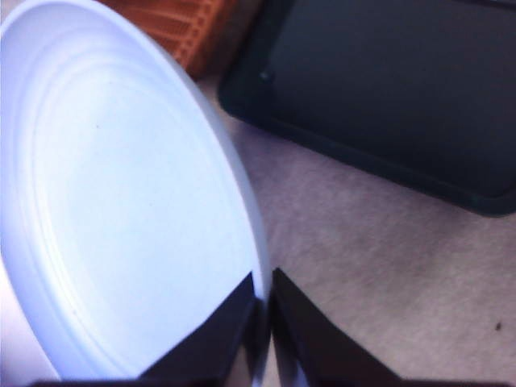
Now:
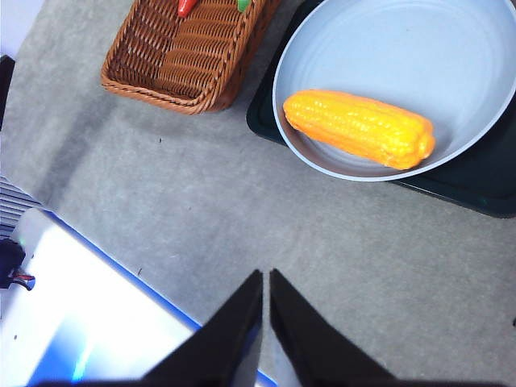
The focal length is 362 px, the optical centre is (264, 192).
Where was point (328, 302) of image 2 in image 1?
hidden
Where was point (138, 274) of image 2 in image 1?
hidden
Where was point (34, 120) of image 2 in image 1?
out of view
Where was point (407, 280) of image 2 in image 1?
[391, 281]
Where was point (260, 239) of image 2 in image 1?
hidden
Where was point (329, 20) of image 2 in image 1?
out of view
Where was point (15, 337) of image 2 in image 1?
out of view
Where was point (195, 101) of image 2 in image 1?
hidden
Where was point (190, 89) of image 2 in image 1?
hidden
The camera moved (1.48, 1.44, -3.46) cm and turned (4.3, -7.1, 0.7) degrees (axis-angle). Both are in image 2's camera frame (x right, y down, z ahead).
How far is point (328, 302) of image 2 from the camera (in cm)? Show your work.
Match in image 1: hidden, so can't triangulate
Depth by eye ≈ 30.2 cm
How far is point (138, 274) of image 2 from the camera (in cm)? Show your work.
Match in image 1: hidden, so can't triangulate
Depth by eye ≈ 40.8 cm
